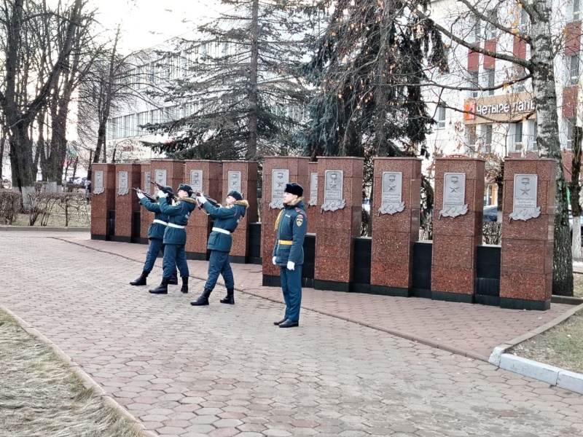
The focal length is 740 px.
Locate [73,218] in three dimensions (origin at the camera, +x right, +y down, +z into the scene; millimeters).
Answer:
(-8795, -15, 29750)

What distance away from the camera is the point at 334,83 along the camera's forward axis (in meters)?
16.6

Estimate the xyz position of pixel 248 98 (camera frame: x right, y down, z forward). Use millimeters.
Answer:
(-1773, -4987, 30609)

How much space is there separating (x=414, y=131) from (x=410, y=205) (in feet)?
29.1

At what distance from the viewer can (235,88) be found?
1214 inches

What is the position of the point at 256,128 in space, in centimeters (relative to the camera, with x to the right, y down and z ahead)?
(-146, -381, 3112)

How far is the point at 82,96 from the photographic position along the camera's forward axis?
101 feet

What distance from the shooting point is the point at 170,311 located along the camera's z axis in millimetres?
10500

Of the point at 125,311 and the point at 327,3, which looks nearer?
the point at 125,311

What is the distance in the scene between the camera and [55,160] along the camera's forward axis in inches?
1405

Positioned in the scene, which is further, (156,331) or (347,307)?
(347,307)

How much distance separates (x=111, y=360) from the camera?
7.36 meters

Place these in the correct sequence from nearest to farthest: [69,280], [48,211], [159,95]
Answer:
[69,280] < [48,211] < [159,95]

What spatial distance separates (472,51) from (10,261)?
416 inches

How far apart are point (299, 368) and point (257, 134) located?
24461 mm

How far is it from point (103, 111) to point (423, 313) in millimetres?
31349

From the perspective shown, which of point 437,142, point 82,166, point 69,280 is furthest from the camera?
point 82,166

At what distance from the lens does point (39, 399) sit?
6012 mm

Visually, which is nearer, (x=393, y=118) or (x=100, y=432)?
(x=100, y=432)

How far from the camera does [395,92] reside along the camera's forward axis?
1967 cm

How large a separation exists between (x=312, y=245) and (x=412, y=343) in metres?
5.00

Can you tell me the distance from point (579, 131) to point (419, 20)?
6158 mm

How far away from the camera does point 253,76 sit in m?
30.6
